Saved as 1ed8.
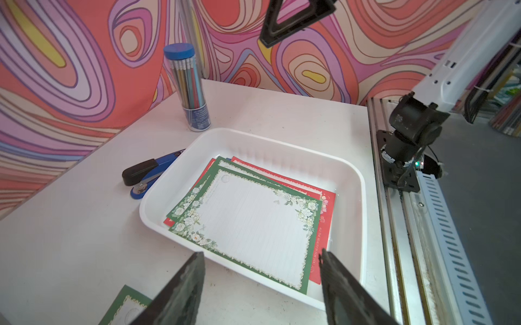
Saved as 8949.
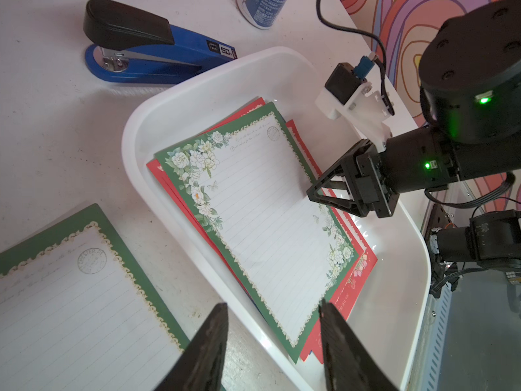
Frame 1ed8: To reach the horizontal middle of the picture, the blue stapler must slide right.
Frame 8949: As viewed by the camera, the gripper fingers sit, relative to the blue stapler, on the right.
